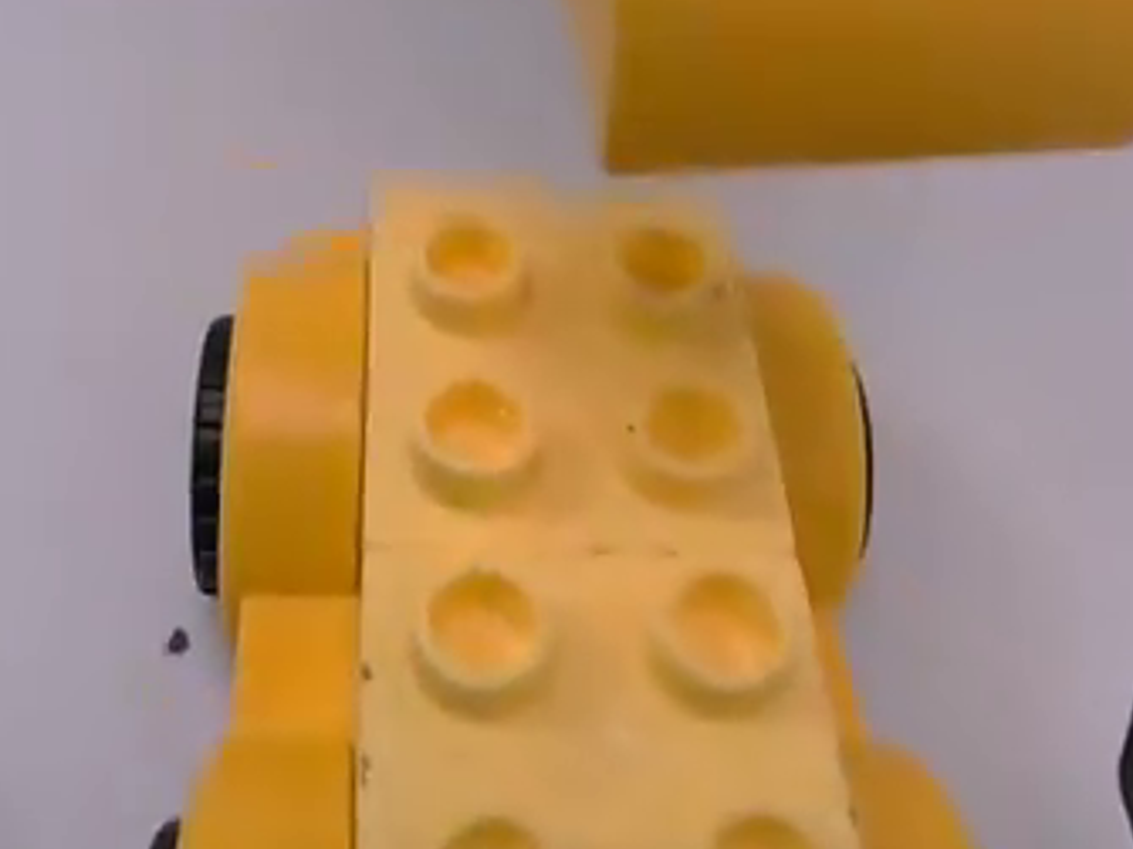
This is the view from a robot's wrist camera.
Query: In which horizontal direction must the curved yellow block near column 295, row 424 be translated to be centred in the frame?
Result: Right.
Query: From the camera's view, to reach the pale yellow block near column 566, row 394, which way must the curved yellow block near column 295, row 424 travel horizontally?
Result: Right.
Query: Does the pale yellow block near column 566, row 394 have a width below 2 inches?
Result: Yes.
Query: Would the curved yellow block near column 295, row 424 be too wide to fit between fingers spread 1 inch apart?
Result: No.
